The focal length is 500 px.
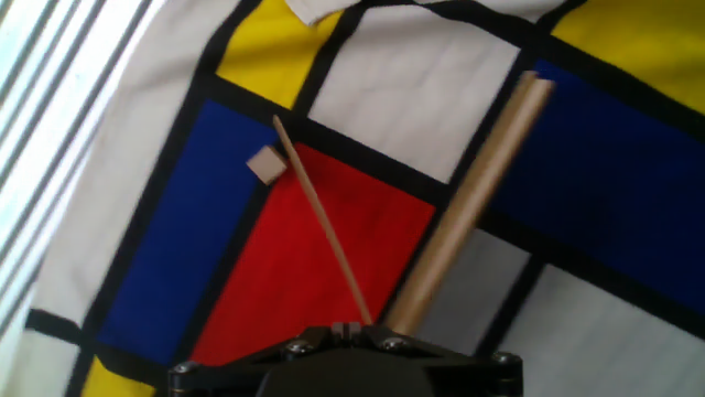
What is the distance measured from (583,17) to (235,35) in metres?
0.35

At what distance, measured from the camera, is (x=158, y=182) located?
531 mm

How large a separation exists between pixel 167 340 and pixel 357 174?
11.08 inches

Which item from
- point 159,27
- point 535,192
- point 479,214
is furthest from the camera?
point 535,192

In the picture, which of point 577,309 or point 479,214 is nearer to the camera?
point 479,214

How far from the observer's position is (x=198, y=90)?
1.691ft

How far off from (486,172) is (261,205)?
0.31 metres

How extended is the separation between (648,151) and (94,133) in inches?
23.03

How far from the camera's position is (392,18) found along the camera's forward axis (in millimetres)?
495

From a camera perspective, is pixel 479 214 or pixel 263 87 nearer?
pixel 479 214

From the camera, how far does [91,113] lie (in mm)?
523

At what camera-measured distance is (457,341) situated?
0.56 m

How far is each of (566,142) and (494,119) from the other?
0.08m

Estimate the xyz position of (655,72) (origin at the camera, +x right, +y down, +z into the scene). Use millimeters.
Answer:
(310, -126, 517)

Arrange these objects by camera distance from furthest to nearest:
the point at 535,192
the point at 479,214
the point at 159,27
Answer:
the point at 535,192 > the point at 159,27 > the point at 479,214

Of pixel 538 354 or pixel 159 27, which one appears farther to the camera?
pixel 538 354

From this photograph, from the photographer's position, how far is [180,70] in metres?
0.51

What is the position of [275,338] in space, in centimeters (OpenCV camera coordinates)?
(-9.0, 16.1, 55.9)

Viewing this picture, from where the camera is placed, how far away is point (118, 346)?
55.9cm

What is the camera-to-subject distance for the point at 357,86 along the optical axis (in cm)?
51.7

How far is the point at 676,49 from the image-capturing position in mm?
512

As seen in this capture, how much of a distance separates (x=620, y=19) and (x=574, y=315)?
31.8 centimetres

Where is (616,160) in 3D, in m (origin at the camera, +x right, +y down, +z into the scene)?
(0.277, -0.036, 0.532)
